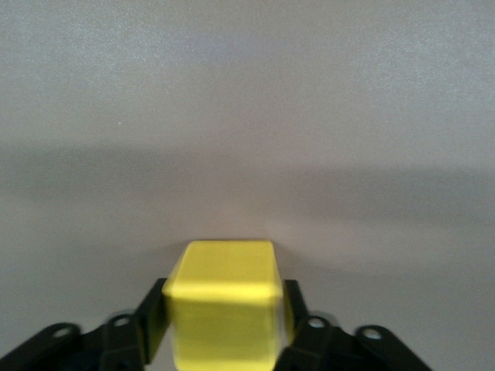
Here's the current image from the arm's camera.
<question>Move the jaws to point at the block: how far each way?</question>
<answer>Left: 1 millimetre / up: 18 millimetres.</answer>
